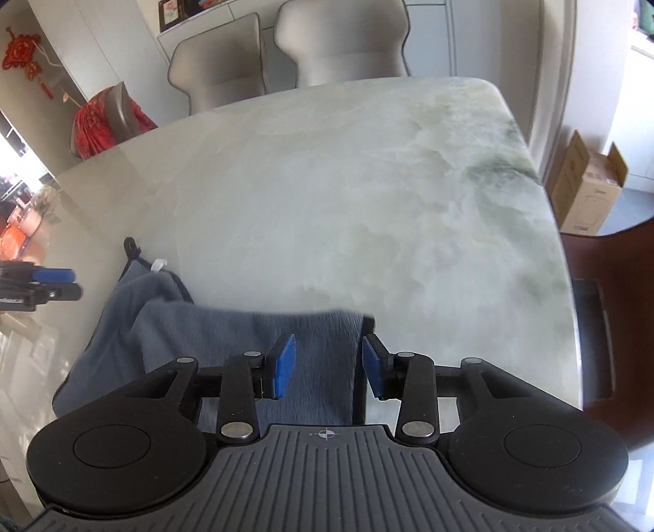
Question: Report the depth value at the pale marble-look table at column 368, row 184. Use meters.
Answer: 0.323 m

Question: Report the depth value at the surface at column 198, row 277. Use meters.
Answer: 0.313 m

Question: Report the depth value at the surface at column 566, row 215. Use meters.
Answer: 0.905 m

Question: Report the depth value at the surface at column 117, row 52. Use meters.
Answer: 1.007 m

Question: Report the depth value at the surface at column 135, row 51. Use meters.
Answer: 1.022 m

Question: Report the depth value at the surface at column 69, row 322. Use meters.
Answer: 0.342 m

